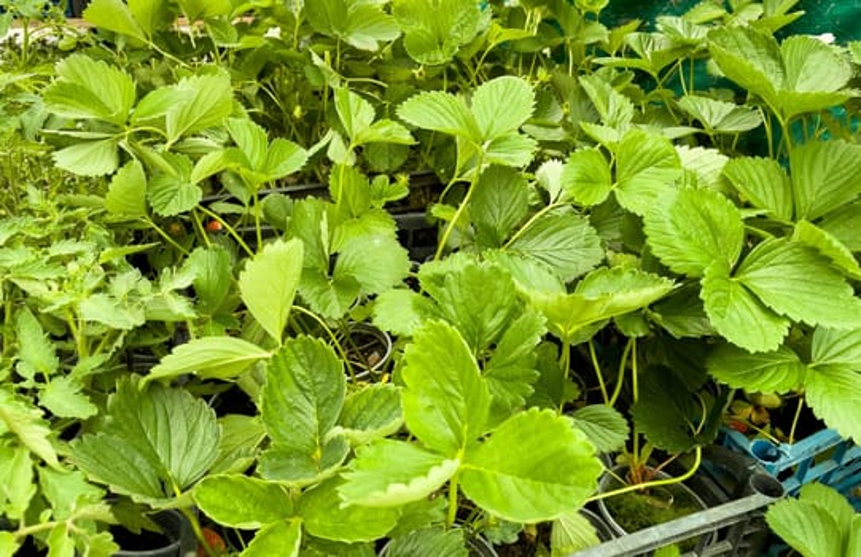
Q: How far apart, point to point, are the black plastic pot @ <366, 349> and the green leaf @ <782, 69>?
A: 19.2 in.
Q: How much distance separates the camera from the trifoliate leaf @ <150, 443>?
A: 31.0 in.
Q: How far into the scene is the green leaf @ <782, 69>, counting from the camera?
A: 37.2 in.
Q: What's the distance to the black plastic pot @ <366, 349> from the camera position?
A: 44.8 in.
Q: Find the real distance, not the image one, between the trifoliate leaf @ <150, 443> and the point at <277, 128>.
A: 24.4 in.
